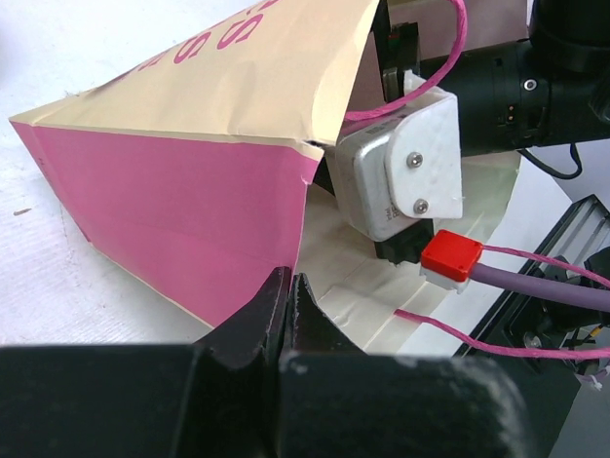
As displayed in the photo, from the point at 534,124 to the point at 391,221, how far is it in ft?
0.340

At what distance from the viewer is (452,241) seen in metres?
0.154

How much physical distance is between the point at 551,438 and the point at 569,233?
34.0 centimetres

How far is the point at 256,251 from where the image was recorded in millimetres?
134

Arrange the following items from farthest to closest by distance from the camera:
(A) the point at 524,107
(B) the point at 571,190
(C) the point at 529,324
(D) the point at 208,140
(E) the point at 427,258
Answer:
(B) the point at 571,190 > (C) the point at 529,324 > (A) the point at 524,107 > (E) the point at 427,258 > (D) the point at 208,140

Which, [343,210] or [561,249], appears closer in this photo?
[343,210]

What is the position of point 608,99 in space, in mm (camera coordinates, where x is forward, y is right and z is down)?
(175, 139, -59)

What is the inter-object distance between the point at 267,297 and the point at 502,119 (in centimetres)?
15.4

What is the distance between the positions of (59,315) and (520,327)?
1.660ft

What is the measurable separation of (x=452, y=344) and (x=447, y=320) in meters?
0.028

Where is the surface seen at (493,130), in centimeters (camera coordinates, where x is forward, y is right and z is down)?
(19.4, 9.6, -5.0)

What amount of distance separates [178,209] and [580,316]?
524 millimetres

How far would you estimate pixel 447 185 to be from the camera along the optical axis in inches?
5.79

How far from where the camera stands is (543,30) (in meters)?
0.164

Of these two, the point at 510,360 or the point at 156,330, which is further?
the point at 510,360

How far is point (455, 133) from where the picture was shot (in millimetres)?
141

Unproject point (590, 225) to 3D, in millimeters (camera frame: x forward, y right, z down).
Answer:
(664, 498, -6)

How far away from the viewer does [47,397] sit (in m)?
0.030

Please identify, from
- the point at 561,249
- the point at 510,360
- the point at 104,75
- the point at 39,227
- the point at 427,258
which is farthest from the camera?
the point at 561,249

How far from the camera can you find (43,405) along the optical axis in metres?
0.030

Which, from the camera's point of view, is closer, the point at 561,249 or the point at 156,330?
the point at 156,330

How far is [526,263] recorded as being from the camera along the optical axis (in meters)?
0.546

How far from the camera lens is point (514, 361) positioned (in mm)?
457
